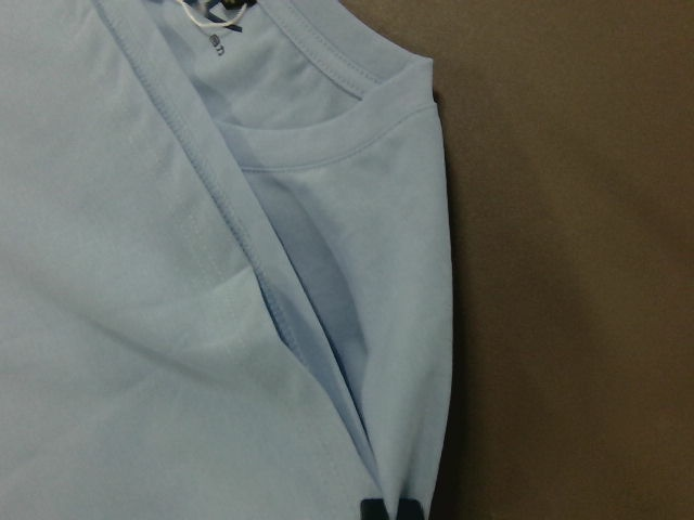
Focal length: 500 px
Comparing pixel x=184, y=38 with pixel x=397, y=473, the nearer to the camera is pixel x=397, y=473.
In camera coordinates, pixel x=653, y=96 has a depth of 17.6 cm.
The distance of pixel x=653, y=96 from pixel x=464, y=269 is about 8.9 cm.
